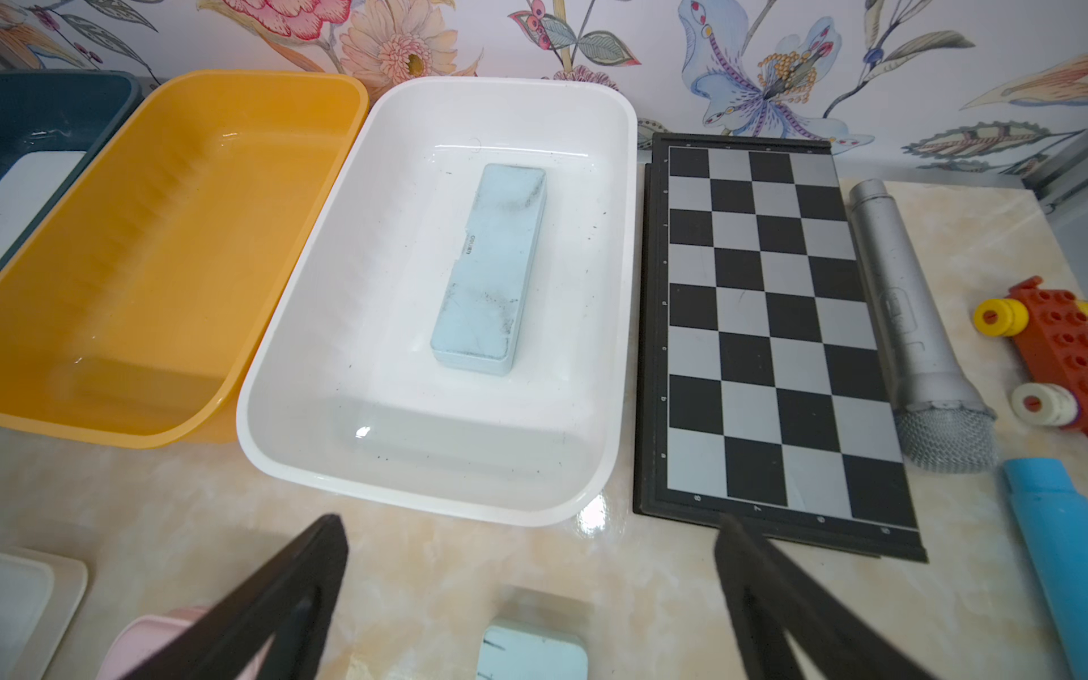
Q1. where is the silver microphone relative to the camera? answer as x, y, z in millimeters, using x right, y up, z forward.
A1. (282, 15, 285)

